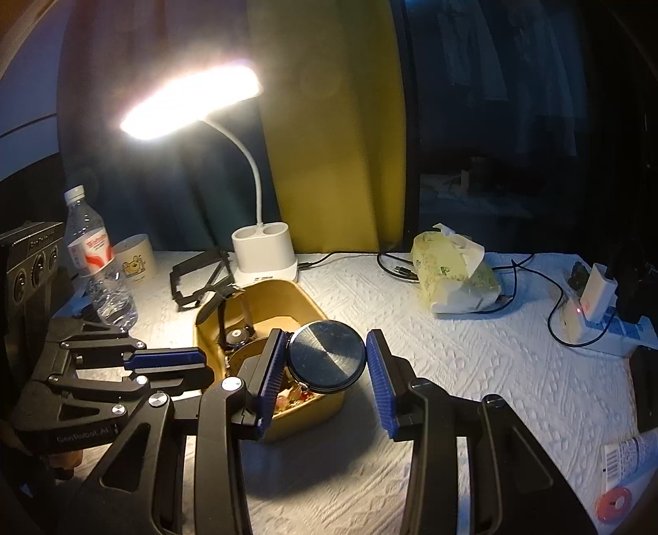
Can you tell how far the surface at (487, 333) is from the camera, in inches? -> Approximately 9.3 inches.
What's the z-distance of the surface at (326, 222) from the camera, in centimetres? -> About 40.7 centimetres from the camera.
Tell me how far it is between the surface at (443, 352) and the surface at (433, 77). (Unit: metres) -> Approximately 0.384 metres.
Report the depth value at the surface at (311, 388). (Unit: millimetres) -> Looks like 104 millimetres.
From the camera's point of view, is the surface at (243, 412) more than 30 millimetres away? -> Yes
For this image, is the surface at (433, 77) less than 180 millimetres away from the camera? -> No
